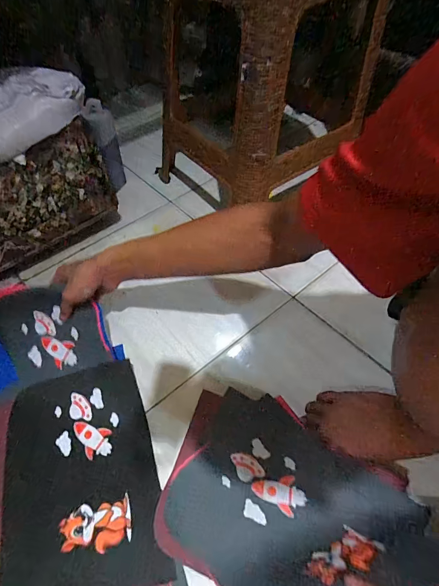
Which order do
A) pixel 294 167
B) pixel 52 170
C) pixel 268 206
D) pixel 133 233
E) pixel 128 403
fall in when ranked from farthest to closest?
pixel 133 233 > pixel 294 167 > pixel 52 170 > pixel 128 403 > pixel 268 206

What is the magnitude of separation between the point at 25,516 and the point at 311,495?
399 mm

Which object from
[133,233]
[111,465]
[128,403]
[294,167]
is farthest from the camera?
[133,233]

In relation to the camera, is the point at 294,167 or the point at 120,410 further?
the point at 294,167

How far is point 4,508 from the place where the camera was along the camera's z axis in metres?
0.443

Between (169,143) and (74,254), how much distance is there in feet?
1.245

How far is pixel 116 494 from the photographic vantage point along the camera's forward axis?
46.7cm

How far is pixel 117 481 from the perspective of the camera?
0.478 m

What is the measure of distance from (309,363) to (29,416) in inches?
18.84

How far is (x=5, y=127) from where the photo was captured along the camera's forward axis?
533mm

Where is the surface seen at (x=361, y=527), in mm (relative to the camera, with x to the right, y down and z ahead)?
(183, 310, 470)

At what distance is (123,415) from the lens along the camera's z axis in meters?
0.531

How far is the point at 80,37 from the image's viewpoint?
850 millimetres

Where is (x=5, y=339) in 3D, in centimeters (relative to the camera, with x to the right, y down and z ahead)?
(-38.0, 8.2, 55.8)

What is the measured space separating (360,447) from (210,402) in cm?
21.9

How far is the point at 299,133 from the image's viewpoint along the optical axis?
0.624 meters

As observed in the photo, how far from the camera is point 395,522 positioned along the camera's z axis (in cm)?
47.5

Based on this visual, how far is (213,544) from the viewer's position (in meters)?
0.447

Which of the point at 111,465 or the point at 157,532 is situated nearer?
the point at 157,532

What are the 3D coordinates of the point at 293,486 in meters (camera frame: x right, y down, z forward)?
(0.100, 0.272, 0.489)

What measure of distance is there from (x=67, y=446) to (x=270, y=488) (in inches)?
12.09

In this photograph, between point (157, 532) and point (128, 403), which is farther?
point (128, 403)

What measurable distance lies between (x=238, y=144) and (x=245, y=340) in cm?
36.3
